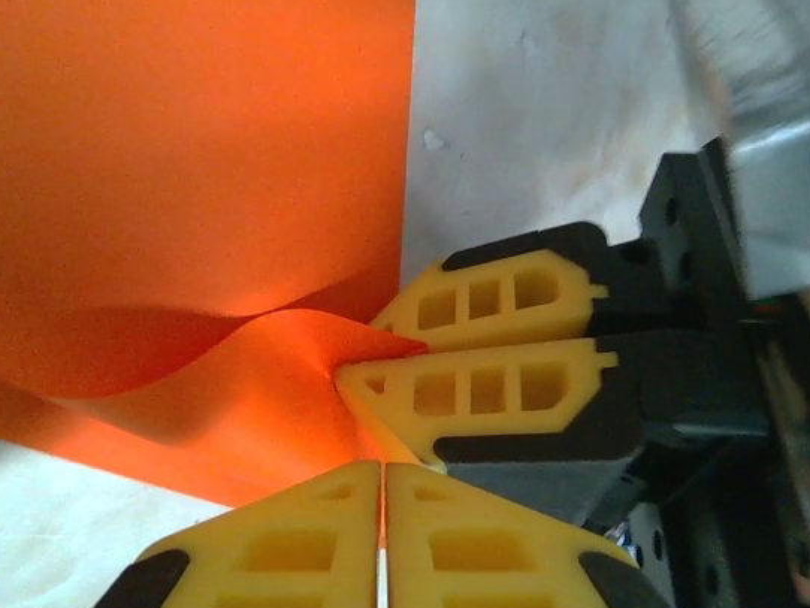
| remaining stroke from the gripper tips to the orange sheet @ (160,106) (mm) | 33 |
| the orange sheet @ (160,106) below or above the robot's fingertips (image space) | above |
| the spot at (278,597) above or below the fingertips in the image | below |
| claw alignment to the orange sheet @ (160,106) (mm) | left: 38; up: 54 |
